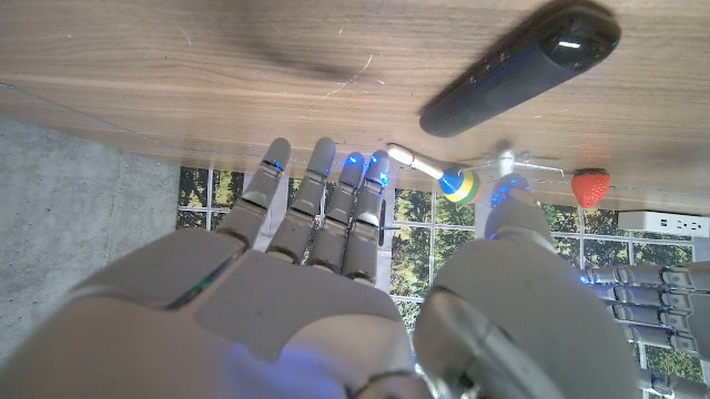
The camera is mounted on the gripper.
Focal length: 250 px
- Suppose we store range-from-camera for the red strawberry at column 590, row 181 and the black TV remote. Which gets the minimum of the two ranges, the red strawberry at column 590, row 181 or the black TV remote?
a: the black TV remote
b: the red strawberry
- a
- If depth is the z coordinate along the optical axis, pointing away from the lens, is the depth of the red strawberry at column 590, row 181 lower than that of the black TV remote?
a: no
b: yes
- a
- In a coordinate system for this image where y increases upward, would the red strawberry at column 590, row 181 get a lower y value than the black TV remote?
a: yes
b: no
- a
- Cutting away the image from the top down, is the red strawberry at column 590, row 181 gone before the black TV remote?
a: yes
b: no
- b
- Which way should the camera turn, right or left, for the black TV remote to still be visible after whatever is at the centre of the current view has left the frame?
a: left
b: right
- b
